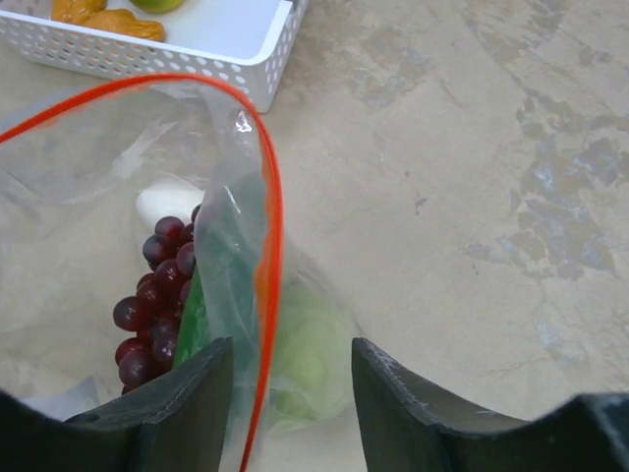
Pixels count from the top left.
Compute the depth of the spot at (47, 276) in camera coordinates. No need to be exact. Tell me briefly.
Answer:
About 37 centimetres.
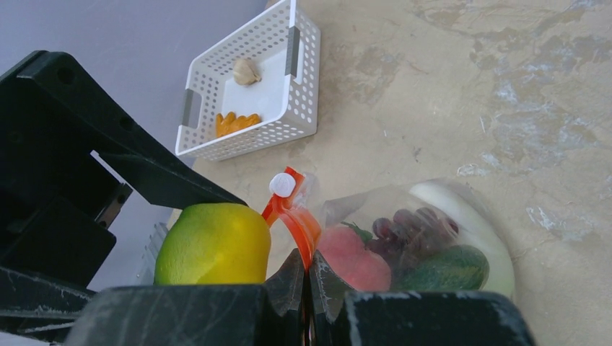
Compute the depth of the spot at (558, 218) in camera coordinates. No need to be exact. Tell me briefly.
Answer:
About 27 centimetres.
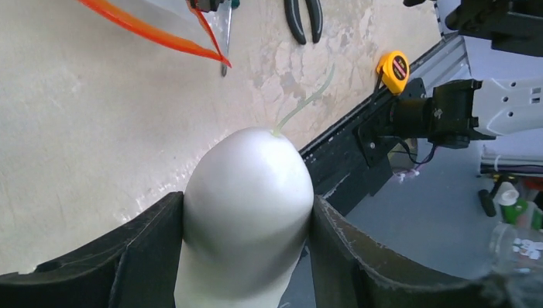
Compute the depth of the spot at (91, 299) in camera coordinates. No need to be exact. Tell me briefly.
Answer:
About 6 centimetres.
